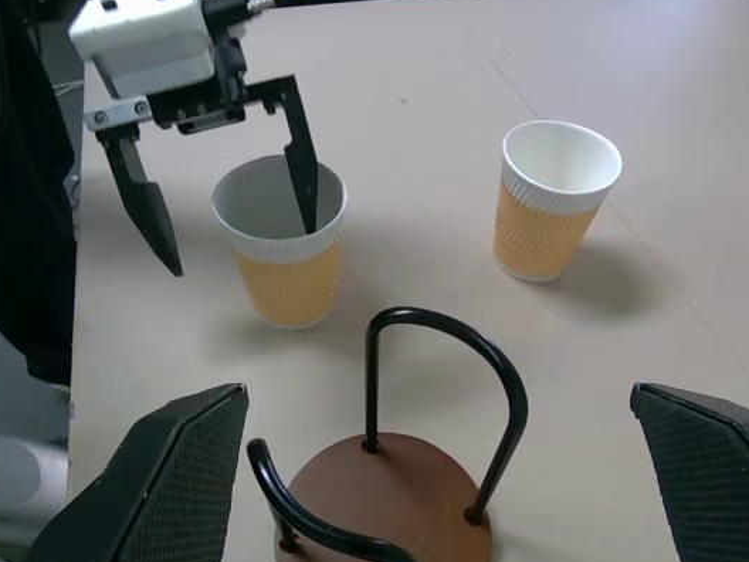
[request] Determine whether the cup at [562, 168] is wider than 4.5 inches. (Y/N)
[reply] N
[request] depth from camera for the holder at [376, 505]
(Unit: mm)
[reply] roughly 277 millimetres
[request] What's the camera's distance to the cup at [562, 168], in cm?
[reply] roughly 36.3 centimetres
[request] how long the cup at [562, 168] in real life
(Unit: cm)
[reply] roughly 10.1 centimetres
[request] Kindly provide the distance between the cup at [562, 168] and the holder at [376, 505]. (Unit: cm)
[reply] roughly 24.3 centimetres
